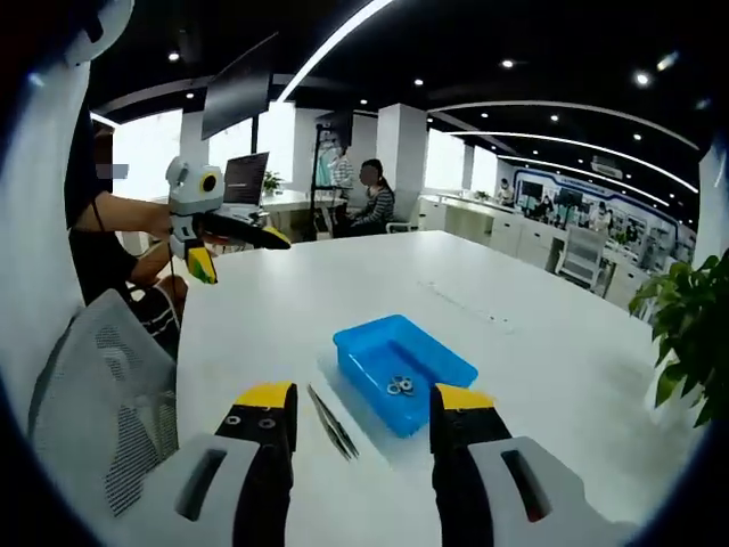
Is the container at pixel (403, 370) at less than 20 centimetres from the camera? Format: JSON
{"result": false}

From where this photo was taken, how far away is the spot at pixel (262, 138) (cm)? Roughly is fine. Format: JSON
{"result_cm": 354}

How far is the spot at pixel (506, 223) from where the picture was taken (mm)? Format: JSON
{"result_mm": 2333}

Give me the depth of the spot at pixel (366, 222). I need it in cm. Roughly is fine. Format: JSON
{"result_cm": 233}

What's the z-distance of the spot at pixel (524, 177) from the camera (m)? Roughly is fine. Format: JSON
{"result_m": 4.98}

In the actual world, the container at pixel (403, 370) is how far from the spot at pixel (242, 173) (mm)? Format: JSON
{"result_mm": 1006}

